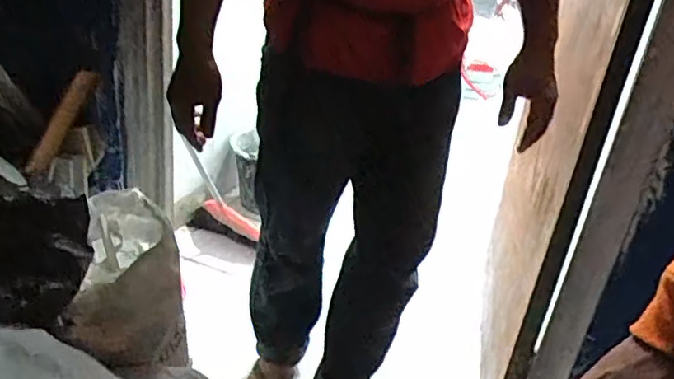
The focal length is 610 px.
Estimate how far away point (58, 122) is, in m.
1.14
